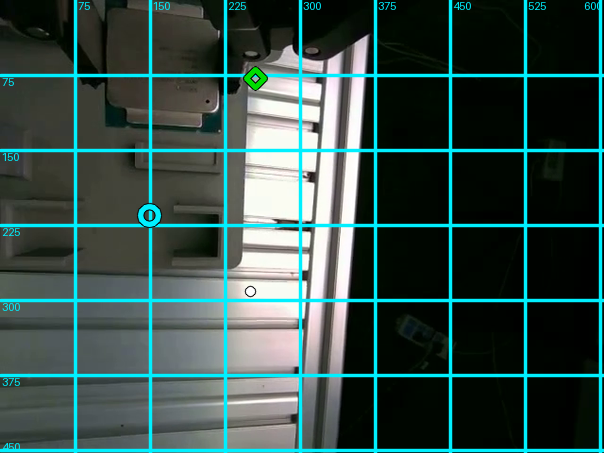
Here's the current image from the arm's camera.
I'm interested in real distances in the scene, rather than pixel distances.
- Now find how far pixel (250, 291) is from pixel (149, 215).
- 9.0 cm
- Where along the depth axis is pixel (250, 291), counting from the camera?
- 28.0 cm
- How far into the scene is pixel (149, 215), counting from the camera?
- 25.5 cm
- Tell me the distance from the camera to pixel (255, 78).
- 27.3 cm
